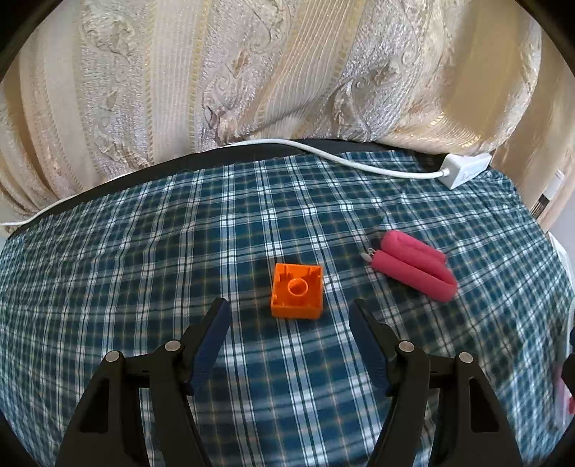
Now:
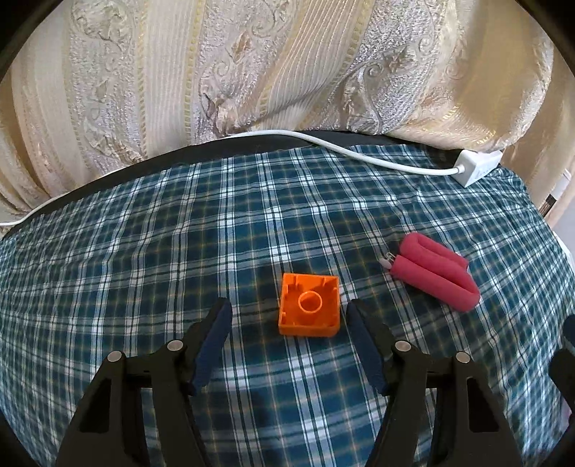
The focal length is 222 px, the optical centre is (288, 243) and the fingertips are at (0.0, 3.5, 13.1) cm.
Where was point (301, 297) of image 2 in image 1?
[290, 283]
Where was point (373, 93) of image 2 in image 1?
[360, 105]
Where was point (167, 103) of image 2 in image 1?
[173, 114]
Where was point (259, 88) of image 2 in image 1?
[257, 101]
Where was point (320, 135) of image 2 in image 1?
[312, 144]
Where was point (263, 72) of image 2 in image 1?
[261, 86]
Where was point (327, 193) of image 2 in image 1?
[317, 197]
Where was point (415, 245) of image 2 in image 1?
[395, 241]
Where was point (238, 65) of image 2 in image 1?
[237, 80]
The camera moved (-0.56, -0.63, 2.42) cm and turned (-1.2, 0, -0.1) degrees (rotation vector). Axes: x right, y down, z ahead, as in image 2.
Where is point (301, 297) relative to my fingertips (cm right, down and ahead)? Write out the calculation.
Same point in image 1: (290, 283)
Lens distortion: small
Without the rotation = (290, 283) rotated by (1.2, 0, 0.1) degrees = (290, 278)
Parallax in y = 278 - 297 = -19 px
Pixels from centre = 278 - 243 = 35 px
Depth = (focal length · move down - pixels from centre · move ahead) / parallax = (222 · (-0.63) - 35 · 2.42) / (-19) = (-139.86 - 84.7) / (-19) = -224.56 / (-19) = 11.8 cm
Right of the camera = (x - centre x) · depth / focal length = (301 - 288) · 11.8 / 222 = 0.7 cm
Down from the camera = (y - centre y) · depth / focal length = (297 - 243) · 11.8 / 222 = 2.9 cm
From the fingertips = (right, down, depth) - fingertips = (0.7, 2.9, 11.8) - (0.0, 3.5, 13.1) = (0.7, -0.6, -1.3) cm
Is that point where the fingertips would close? yes
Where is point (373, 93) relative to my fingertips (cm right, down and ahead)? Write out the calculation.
Same point in image 1: (360, 105)
Lens distortion: too large to triangulate
Depth by eye ≈ 18.1 cm
Right of the camera ≈ 8.9 cm
Down from the camera ≈ -15.7 cm
From the fingertips = (right, down, depth) - fingertips = (8.9, -15.7, 18.1) - (0.0, 3.5, 13.1) = (8.9, -19.2, 5.0) cm
Is that point where the fingertips would close? no
